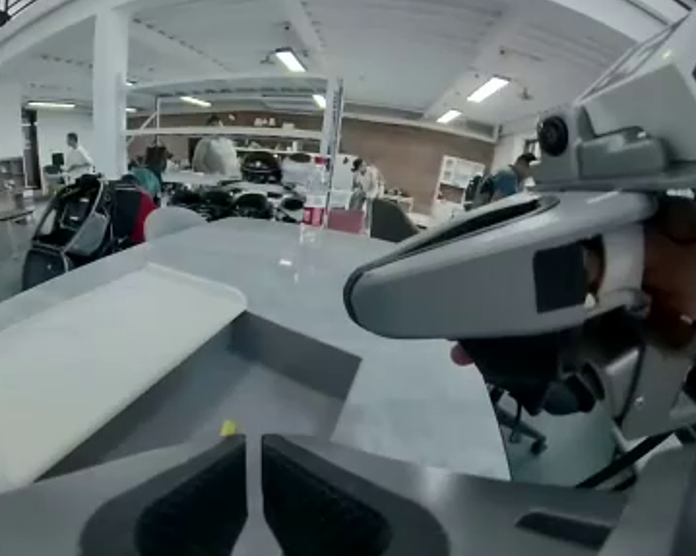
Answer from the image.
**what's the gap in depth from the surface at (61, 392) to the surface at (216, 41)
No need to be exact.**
290 cm.

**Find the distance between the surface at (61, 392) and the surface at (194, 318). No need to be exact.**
13 cm.

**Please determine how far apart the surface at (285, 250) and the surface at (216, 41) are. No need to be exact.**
410 cm.

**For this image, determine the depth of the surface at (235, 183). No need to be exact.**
211 cm.

